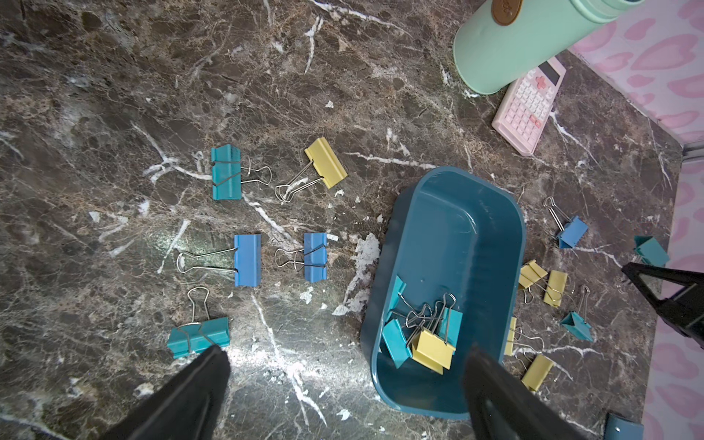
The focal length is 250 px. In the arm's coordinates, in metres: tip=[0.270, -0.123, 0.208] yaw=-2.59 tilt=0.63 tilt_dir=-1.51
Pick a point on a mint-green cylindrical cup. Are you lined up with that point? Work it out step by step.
Mint-green cylindrical cup: pixel (503, 57)
Going straight down, the gripper lands at: (287, 280)
Error right in the image ≈ 0.254 m
Error up in the image ≈ 0.257 m
Image right, in the arm's axes = (cos(yaw), sin(yaw)) = (cos(-2.59), sin(-2.59)) = (-0.852, -0.524)
Image up, in the arm's axes = (-sin(yaw), cos(yaw)) = (0.524, -0.852)
Move = error right × image right + error up × image up = 0.254 × (-0.852, -0.524) + 0.257 × (0.524, -0.852) = (-0.082, -0.352) m
New position = tip + move = (0.270, -0.123) + (-0.082, -0.352) = (0.188, -0.475) m
Distance to move = √((-0.082)² + (-0.352)²) = 0.361 m
Lined up (within 0.02 m)? 0.361 ≥ 0.02, so no
